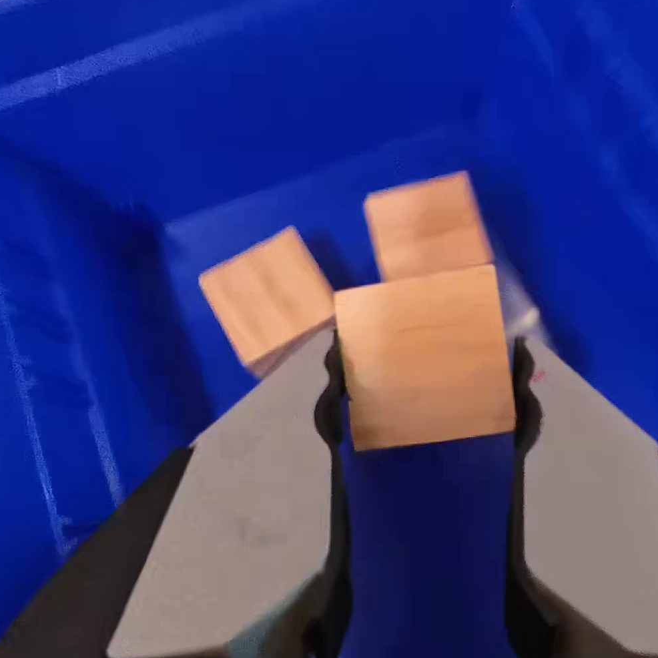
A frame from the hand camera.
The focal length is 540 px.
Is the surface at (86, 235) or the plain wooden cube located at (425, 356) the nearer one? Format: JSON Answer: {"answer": "plain wooden cube located at (425, 356)"}
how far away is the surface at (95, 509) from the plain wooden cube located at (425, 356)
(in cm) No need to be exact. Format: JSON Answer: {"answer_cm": 11}
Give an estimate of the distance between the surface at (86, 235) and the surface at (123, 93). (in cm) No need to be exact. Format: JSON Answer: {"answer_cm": 6}
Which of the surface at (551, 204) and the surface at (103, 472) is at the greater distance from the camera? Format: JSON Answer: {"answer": "surface at (551, 204)"}
